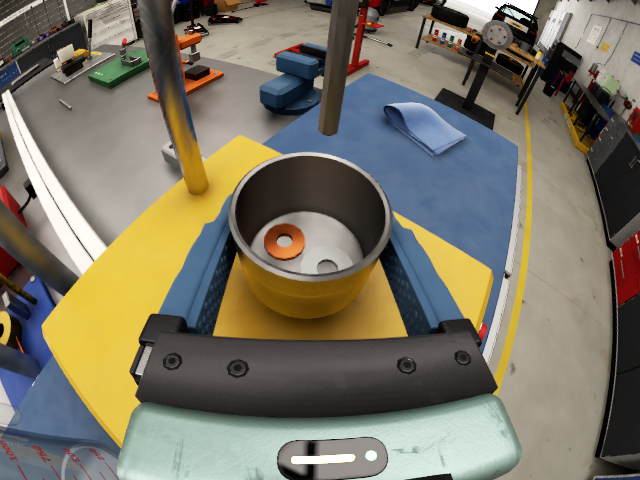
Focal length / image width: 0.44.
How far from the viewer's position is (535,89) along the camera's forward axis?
385.8 centimetres

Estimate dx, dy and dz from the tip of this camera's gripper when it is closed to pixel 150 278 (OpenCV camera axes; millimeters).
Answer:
(-107, 45, 1)

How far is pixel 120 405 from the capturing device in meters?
0.120

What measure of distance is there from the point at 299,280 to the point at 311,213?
0.271ft

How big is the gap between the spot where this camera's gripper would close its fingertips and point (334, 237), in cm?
2.4

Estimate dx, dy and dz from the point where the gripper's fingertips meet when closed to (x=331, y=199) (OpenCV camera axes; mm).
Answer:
(14, -4, -3)

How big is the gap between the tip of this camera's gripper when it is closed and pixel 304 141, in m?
0.211

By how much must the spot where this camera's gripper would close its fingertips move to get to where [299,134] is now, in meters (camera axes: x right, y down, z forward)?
(-0.019, -0.119, 0.189)

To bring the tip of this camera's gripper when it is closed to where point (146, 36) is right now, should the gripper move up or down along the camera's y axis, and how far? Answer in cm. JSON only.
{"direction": "up", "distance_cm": 8.6}

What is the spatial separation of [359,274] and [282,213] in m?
0.079

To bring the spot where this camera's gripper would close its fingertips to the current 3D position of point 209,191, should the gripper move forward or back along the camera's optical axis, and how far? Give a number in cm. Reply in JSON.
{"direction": "forward", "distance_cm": 4.5}

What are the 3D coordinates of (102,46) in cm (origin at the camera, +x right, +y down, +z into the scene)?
(-133.4, -118.7, 108.6)

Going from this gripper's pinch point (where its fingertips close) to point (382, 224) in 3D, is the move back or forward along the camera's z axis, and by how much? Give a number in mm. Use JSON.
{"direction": "back", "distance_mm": 40}

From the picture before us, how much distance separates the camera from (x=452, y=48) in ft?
11.472

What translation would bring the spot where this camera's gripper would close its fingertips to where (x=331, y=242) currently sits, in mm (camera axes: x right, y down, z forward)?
(14, 21, 2)

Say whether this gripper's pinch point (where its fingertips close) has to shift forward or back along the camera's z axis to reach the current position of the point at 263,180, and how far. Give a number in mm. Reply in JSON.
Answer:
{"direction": "back", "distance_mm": 27}

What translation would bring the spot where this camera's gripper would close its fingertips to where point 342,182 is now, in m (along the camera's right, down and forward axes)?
(0.020, -0.011, -0.017)

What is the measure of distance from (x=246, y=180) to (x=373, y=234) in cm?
6.8

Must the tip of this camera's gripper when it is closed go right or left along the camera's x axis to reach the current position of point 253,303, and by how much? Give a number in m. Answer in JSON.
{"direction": "left", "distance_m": 0.033}

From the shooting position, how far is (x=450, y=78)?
3.097 m
